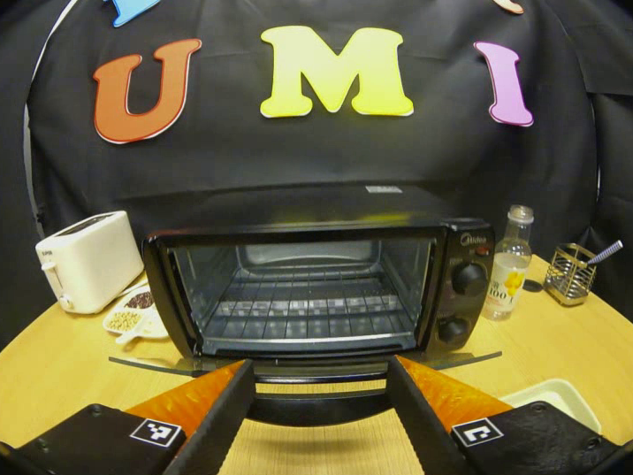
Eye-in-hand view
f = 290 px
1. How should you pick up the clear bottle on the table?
Grip its body gently, keeping it upright.
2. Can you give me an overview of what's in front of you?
I'm facing a wooden table with a black countertop oven in the middle, a white toaster to its left, and a clear bottle and a small wire basket to its right. Behind the table hangs a black sheet decorated with big colourful letters. My two gripper fingers, with orange parts and black-and-white markers, reach in from the bottom of the view.
3. What distance is the electric oven @ (319,288) from the camera at? [cm]
41
4. the depth at the point at (432,259)? [cm]
23
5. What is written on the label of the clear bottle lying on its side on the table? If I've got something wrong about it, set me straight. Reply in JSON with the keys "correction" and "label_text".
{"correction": "The clear bottle is standing upright, not lying on its side.", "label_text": "Only '100' is reasonably readable."}
